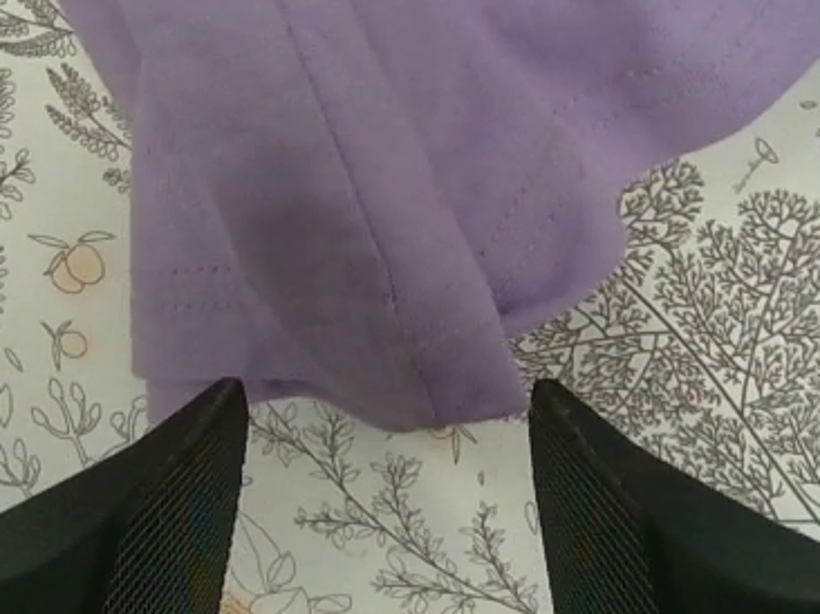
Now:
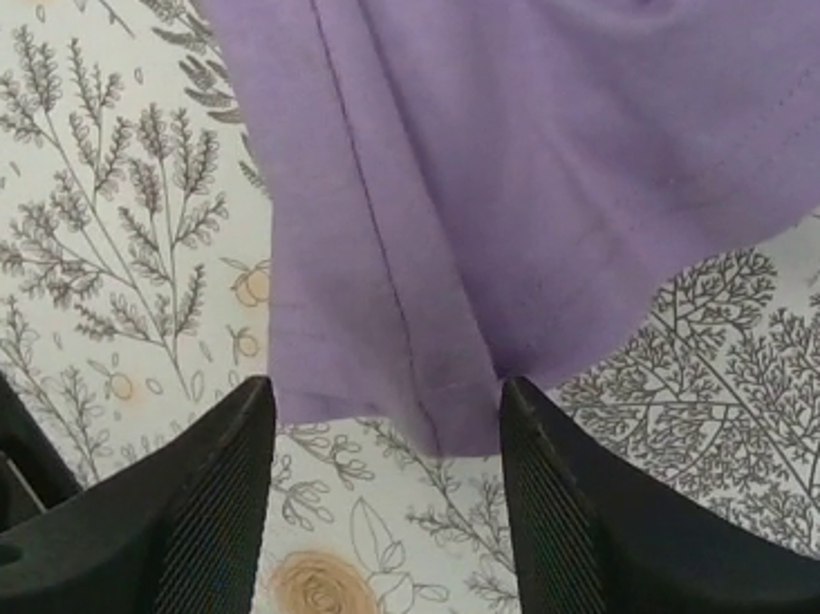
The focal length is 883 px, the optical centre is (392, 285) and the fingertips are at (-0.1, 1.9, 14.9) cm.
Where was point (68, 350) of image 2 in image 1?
out of view
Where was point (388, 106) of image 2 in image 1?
out of view
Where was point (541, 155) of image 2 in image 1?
[479, 56]
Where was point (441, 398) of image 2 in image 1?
[440, 350]
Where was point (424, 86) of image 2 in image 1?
out of view
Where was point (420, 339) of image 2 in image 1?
[405, 277]
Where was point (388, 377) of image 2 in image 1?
[358, 334]
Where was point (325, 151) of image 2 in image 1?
[251, 39]
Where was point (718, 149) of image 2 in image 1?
[687, 30]
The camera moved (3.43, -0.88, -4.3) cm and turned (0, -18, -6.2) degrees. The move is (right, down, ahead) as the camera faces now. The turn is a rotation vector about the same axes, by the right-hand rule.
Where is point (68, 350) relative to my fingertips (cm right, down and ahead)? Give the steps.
Match in image 1: out of view, so can't triangulate
Depth by eye ≈ 29.4 cm
Right of the camera = (x - centre x) · depth / focal length = (68 - 392) · 29.4 / 883 = -10.8 cm
Down from the camera = (y - centre y) · depth / focal length = (350 - 285) · 29.4 / 883 = 2.2 cm
From the fingertips = (right, down, depth) - fingertips = (-10.8, 2.2, 29.4) - (-0.1, 1.9, 14.9) = (-10.7, 0.3, 14.5) cm
Would the fingertips close on that exact spot? no
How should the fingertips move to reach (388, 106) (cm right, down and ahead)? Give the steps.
Match in image 1: out of view, so can't triangulate
Depth by eye ≈ 15.7 cm
Right of the camera = (x - centre x) · depth / focal length = (388 - 392) · 15.7 / 883 = -0.1 cm
Down from the camera = (y - centre y) · depth / focal length = (106 - 285) · 15.7 / 883 = -3.2 cm
From the fingertips = (right, down, depth) - fingertips = (-0.1, -3.2, 15.7) - (-0.1, 1.9, 14.9) = (0.0, -5.1, 0.8) cm
Would the fingertips close on that exact spot? no
